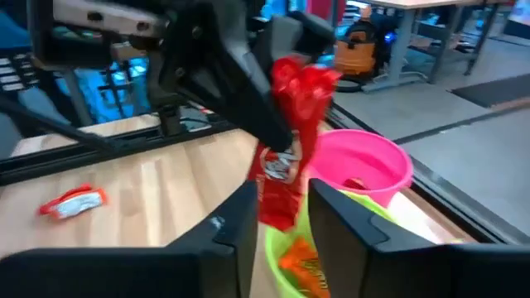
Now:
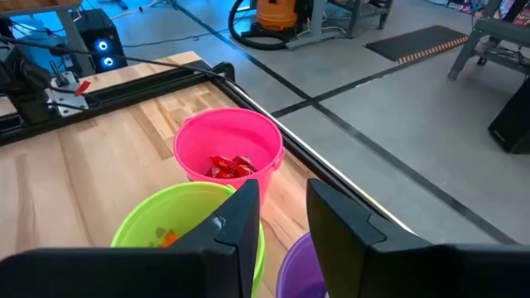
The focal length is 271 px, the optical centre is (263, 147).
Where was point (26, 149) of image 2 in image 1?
[161, 155]
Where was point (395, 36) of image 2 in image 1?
[486, 82]
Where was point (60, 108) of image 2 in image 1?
[188, 124]
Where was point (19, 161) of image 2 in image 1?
[158, 164]
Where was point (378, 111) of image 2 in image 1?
[469, 160]
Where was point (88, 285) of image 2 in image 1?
on the gripper
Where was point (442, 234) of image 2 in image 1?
out of view
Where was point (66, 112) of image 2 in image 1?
[193, 128]
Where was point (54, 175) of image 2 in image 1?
[184, 178]
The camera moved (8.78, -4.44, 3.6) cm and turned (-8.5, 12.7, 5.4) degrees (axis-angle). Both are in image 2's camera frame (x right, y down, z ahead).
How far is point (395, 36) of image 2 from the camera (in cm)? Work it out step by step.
Match in image 1: (486, 82)
Lens distortion: small
Corrected for the turn = (486, 82) rotated by (8.5, -12.7, -5.4) degrees = (400, 33)
Disparity in x = 400 − 395 = 5 px, too small to triangulate
Depth by eye ≈ 325.7 cm
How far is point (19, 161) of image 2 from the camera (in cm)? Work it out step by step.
Match in image 1: (158, 164)
Lens distortion: small
Corrected for the turn = (158, 164) rotated by (8.5, -12.7, -5.4) degrees = (82, 137)
Disparity in x = 82 − 19 = 63 px
Pixels from centre = 82 − 263 = -181 px
Depth = (focal length × move right − pixels from centre × move ahead) ÷ disparity = (271 × 8.78 − (-181) × 3.6) ÷ 63 = (2379.38 − (-651.6)) ÷ 63 = 3030.98 ÷ 63 = 48.1 cm
